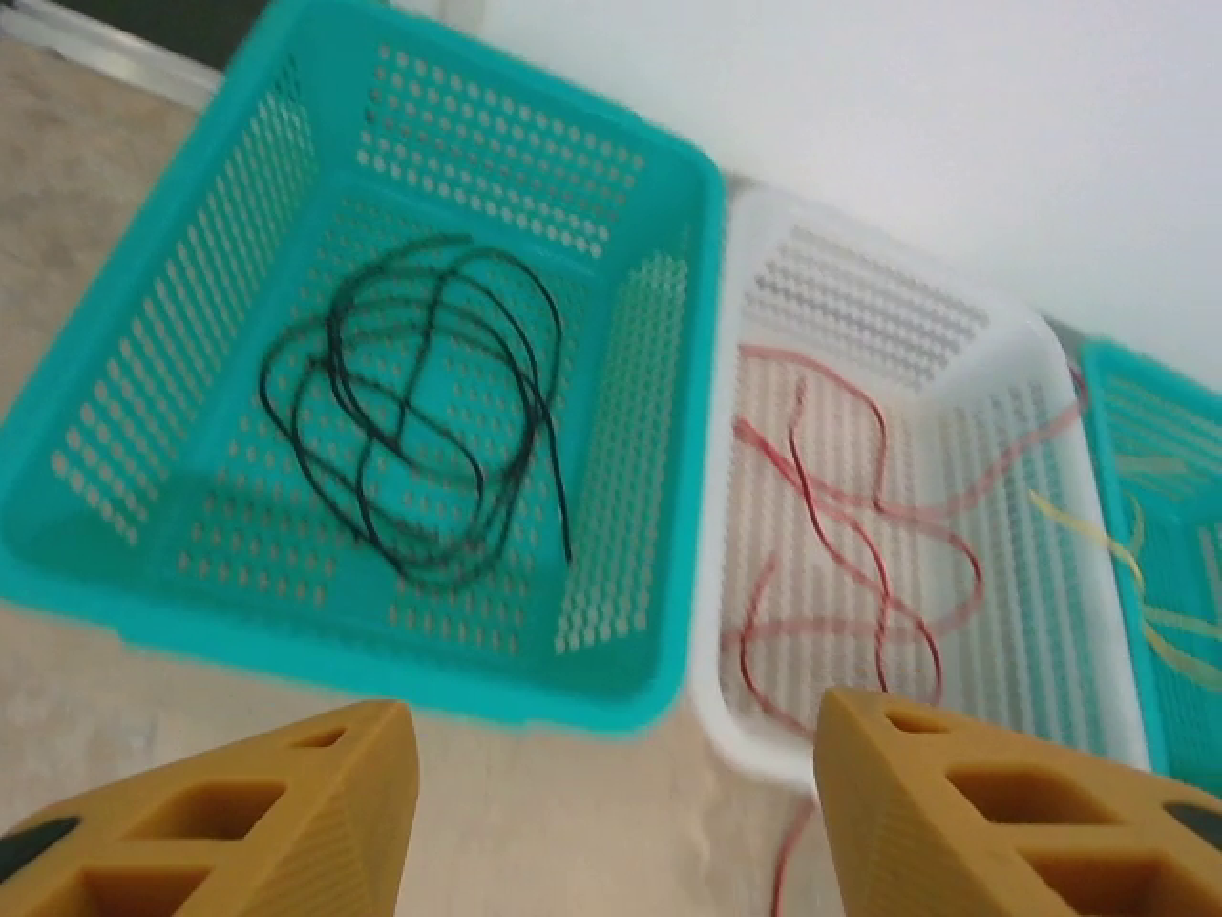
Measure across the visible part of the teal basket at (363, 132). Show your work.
True span ~ 26.3 cm
Opposite edges: (92, 288), (706, 421)
Span in pixels = sqrt((706 - 92)**2 + (421 - 288)**2) = 628 px
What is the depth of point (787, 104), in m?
0.502
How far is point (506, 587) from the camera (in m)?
0.398
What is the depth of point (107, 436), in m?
0.293
